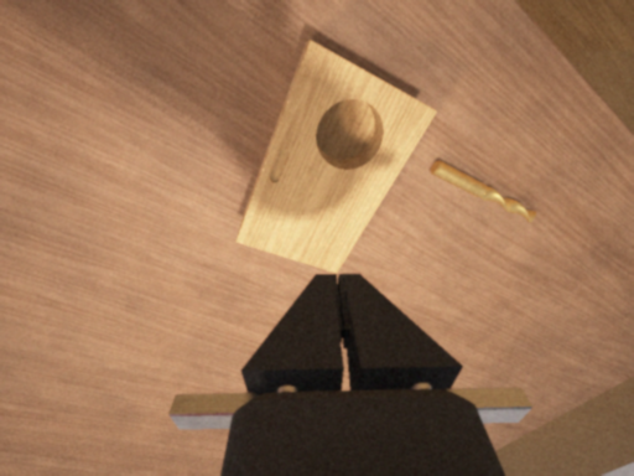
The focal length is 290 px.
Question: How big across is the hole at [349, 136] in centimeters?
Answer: 4.5 cm.

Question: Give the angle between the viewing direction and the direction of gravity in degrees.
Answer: 33 degrees.

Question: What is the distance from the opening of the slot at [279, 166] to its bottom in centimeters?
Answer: 0.3 cm.

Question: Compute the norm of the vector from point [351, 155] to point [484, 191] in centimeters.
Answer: 12.9 cm.

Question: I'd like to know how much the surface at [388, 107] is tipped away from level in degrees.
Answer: 0 degrees.

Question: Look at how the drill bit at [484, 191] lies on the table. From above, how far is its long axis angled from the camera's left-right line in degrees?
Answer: 26 degrees.

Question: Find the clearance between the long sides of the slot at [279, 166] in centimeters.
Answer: 0.7 cm.

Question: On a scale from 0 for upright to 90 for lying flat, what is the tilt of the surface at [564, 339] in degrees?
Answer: 90 degrees.

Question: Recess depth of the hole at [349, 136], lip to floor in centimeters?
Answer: 2.4 cm.

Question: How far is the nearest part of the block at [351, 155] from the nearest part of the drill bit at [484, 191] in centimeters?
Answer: 4.4 cm.

